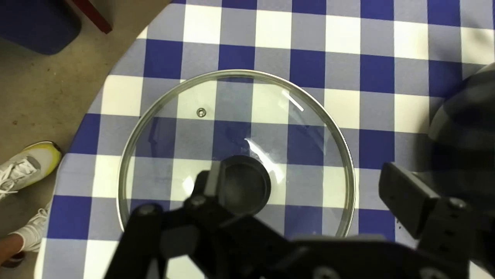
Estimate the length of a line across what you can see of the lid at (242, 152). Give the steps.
Real size: about 23.8 cm
Edge pixels: (126, 144), (351, 160)
Size in the image = sqrt((351 - 126)^2 + (160 - 144)^2) = 226 px
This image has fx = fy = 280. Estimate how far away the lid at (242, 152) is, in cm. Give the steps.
Depth = focal length * real size / size in the image = 280 * 23.8 / 226 = 29.5 cm
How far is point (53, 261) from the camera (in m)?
0.287
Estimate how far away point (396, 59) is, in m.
0.326
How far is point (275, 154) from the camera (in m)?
0.306
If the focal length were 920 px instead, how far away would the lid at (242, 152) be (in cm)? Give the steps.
Depth = focal length * real size / size in the image = 920 * 23.8 / 226 = 96.9 cm
